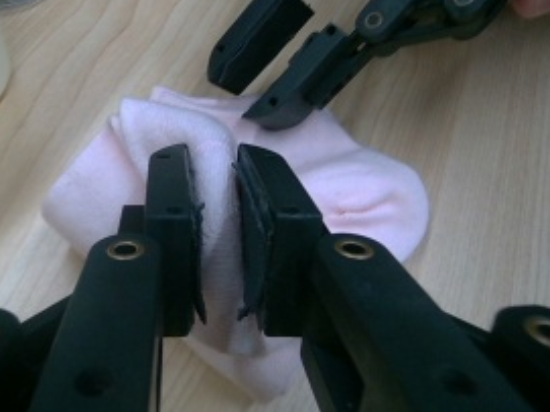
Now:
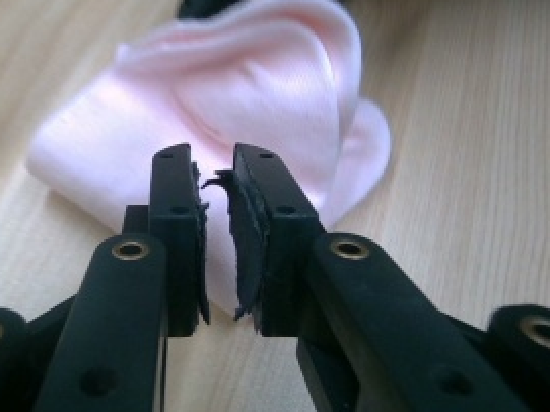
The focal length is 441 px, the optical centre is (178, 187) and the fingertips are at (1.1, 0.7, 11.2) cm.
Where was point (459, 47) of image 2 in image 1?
[499, 99]
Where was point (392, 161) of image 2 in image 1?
[428, 218]
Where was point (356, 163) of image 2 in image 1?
[392, 230]
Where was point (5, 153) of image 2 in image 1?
[33, 189]
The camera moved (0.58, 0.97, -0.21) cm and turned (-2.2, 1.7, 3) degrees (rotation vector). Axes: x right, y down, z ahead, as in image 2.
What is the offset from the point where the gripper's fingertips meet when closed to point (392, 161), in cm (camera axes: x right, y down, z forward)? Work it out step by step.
Same point in image 1: (428, 218)
Lens distortion: small
With the camera's turn undone = (428, 218) rotated by (2.2, -1.7, -3) degrees = (411, 188)
Disparity in y = 188 - 161 = 27 px
Pixels from centre = 188 - 187 = 1 px
Depth = (focal length · move down - pixels from centre · move ahead) / disparity = (441 · 0.97 - 1 · (-0.21)) / 27 = (427.77 - (-0.21)) / 27 = 427.98 / 27 = 15.9 cm
Right of the camera = (x - centre x) · depth / focal length = (392 - 178) · 15.9 / 441 = 7.7 cm
Down from the camera = (y - centre y) · depth / focal length = (161 - 187) · 15.9 / 441 = -0.9 cm
From the fingertips = (right, down, depth) - fingertips = (7.7, -0.9, 15.9) - (1.1, 0.7, 11.2) = (6.6, -1.6, 4.7) cm
Would the fingertips close on that exact spot? no
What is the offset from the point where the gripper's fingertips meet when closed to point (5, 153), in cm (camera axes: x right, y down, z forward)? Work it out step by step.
Same point in image 1: (33, 189)
Lens distortion: small
With the camera's turn undone = (33, 189) rotated by (2.2, -1.7, -3) degrees = (18, 180)
Disparity in y = 180 - 153 = 27 px
Pixels from centre = 180 - 187 = -7 px
Depth = (focal length · move down - pixels from centre · move ahead) / disparity = (441 · 0.97 - (-7) · (-0.21)) / 27 = (427.77 - 1.47) / 27 = 426.3 / 27 = 15.8 cm
Right of the camera = (x - centre x) · depth / focal length = (5 - 178) · 15.8 / 441 = -6.2 cm
Down from the camera = (y - centre y) · depth / focal length = (153 - 187) · 15.8 / 441 = -1.2 cm
From the fingertips = (right, down, depth) - fingertips = (-6.2, -1.2, 15.8) - (1.1, 0.7, 11.2) = (-7.3, -1.9, 4.6) cm
Would the fingertips close on that exact spot? no
